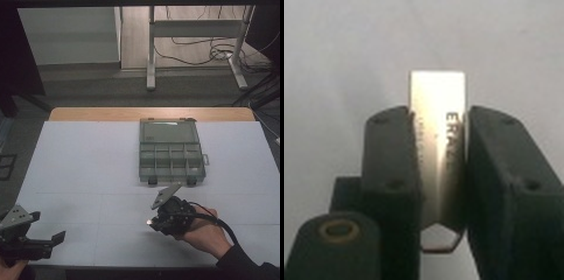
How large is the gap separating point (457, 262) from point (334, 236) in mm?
82

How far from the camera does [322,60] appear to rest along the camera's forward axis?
0.16 m

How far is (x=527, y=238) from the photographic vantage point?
0.08m

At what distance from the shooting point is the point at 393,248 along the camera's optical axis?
7.5 centimetres

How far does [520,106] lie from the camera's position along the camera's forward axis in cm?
15.5

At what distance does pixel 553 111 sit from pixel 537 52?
0.063 feet

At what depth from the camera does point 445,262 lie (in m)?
0.15

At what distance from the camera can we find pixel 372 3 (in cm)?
16.4

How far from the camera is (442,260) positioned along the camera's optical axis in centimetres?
14.6

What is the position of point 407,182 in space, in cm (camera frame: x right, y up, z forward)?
(-0.3, -0.6, 7.9)

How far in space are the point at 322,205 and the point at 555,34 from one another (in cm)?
8.8

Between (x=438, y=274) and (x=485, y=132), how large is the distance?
6.5 cm

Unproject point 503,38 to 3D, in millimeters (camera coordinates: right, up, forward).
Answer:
(25, 32, 160)

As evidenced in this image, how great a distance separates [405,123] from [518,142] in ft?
0.07

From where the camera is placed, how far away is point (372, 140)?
93 mm

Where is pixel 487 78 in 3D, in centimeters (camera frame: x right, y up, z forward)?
(1.9, 1.9, 15.7)

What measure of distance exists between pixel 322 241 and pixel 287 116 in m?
0.10

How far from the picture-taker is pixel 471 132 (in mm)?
98
